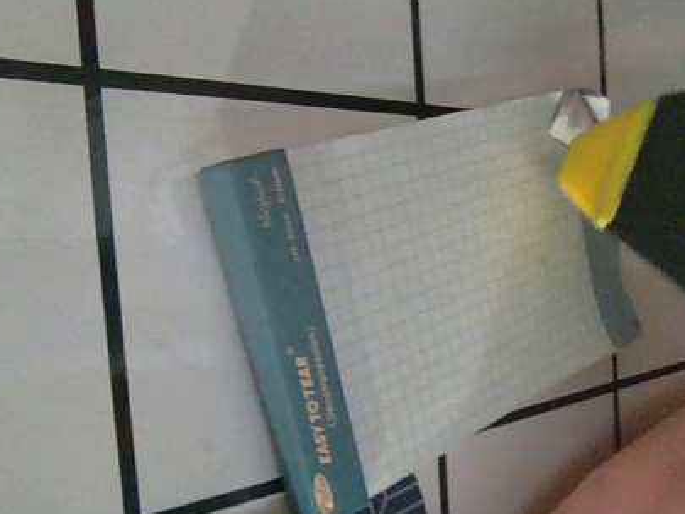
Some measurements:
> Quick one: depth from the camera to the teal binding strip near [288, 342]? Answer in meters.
It's roughly 0.157 m from the lens.
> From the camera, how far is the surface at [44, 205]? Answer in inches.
I'd estimate 5.4 in.
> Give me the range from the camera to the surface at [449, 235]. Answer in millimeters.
Looks like 199 mm.
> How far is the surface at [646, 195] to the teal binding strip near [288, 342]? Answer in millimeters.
99 mm or so.
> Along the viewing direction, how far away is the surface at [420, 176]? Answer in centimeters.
Roughly 19.3 cm.
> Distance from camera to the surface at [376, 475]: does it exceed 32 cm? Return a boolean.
false
